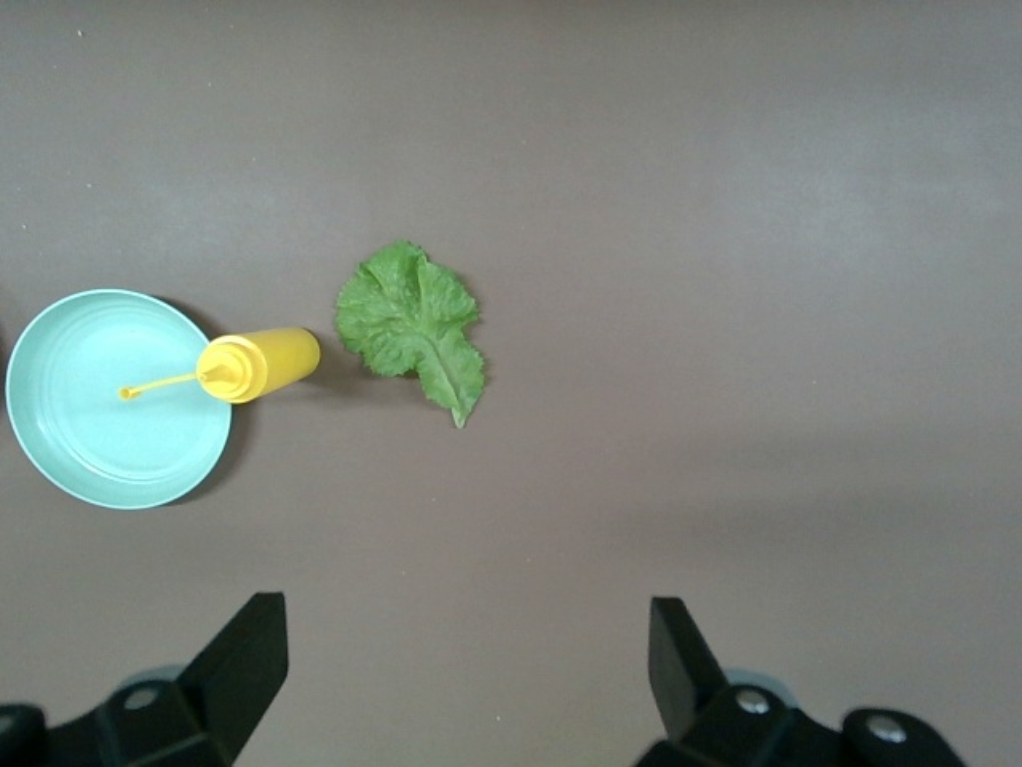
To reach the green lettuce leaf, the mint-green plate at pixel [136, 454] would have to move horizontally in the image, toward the right.
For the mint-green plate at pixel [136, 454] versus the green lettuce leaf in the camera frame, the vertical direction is down.
